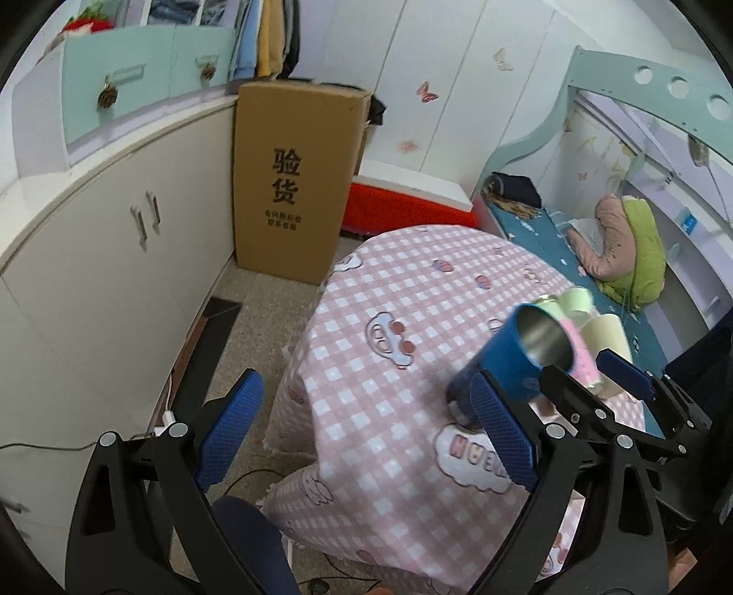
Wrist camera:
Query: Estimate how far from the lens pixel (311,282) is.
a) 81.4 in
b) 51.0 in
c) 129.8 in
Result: b
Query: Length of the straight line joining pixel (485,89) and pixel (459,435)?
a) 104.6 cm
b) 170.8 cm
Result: b
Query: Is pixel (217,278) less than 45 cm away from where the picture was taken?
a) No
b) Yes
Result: a
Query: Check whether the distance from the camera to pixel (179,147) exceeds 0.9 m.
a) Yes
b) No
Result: b
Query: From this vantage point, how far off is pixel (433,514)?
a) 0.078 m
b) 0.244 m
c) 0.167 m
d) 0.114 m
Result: c
